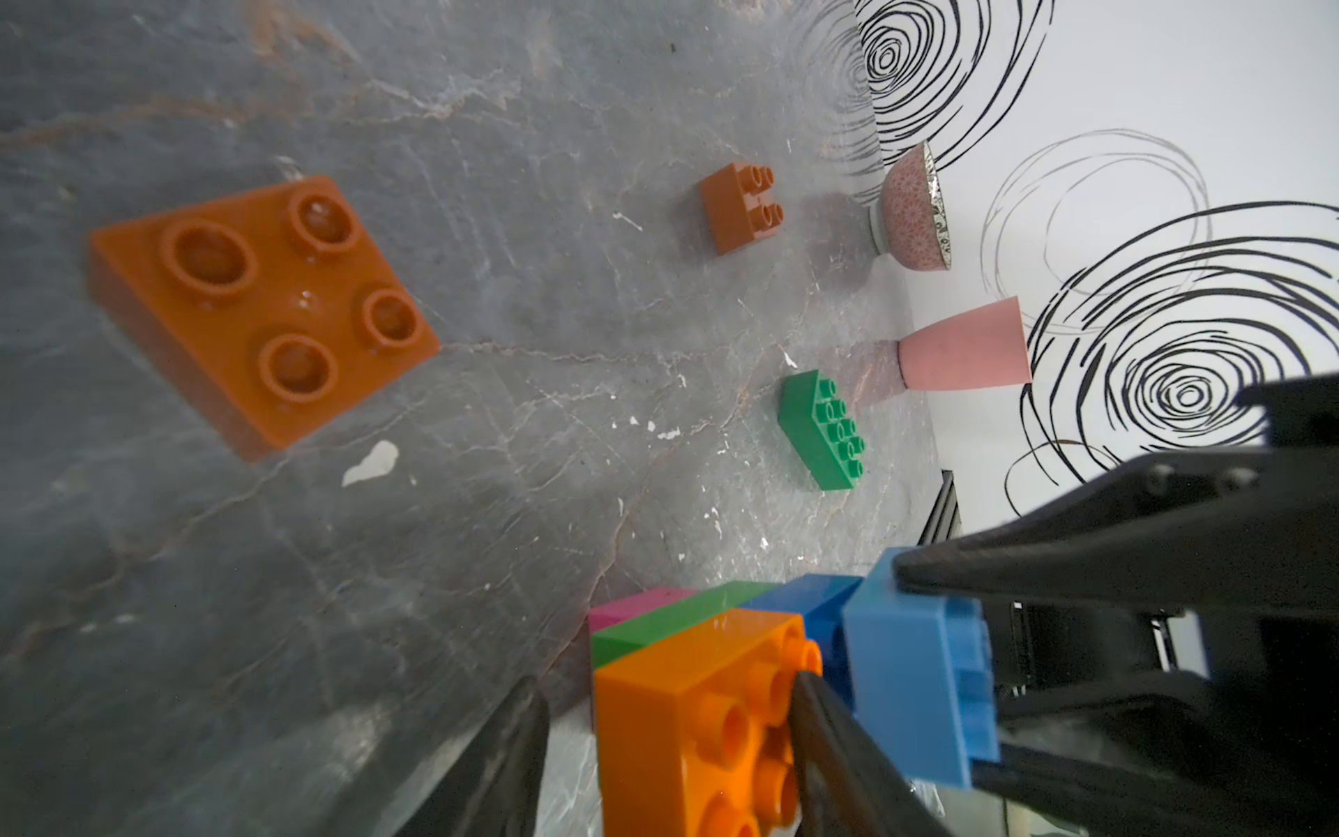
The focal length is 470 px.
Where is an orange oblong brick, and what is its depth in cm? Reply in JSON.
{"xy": [694, 695], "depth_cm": 7.3}
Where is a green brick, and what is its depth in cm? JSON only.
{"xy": [816, 423], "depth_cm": 23.7}
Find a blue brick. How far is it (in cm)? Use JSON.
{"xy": [918, 646], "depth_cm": 9.3}
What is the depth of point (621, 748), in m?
0.07
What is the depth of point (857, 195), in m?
0.45
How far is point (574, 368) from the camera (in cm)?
14.0
